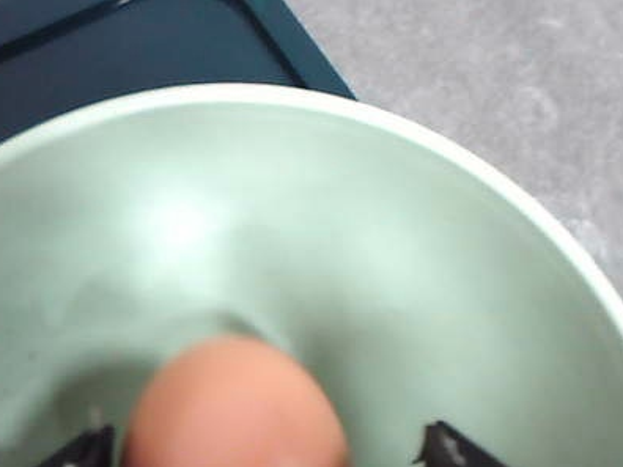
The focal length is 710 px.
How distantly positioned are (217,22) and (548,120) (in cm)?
10.2

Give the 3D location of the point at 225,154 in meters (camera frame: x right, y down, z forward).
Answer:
(-0.016, -0.015, 0.134)

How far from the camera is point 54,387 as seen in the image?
144 millimetres

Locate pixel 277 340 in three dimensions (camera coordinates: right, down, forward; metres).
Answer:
(-0.008, 0.025, 0.164)

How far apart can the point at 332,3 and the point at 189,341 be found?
0.11m

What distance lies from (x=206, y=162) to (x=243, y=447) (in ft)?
0.17

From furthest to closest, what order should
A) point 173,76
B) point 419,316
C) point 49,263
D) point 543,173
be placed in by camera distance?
1. point 543,173
2. point 173,76
3. point 419,316
4. point 49,263

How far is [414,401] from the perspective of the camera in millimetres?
154

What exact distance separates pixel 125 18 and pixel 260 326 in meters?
0.09

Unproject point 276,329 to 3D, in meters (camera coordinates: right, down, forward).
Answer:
(-0.008, 0.022, 0.163)

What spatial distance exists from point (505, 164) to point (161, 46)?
0.10 m

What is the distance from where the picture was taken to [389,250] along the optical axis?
0.15 m

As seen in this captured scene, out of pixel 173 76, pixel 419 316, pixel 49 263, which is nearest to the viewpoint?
pixel 49 263

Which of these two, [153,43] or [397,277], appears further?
[153,43]

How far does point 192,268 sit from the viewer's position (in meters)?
0.15

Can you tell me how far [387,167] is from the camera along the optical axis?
13.7 cm

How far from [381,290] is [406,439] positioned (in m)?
0.03

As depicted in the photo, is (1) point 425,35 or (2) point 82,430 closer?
(2) point 82,430

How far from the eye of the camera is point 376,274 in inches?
5.90

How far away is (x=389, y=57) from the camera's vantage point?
0.21 metres

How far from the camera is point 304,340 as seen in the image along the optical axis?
0.16 m

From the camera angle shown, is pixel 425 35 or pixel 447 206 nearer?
pixel 447 206

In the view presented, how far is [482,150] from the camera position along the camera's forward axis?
0.693ft
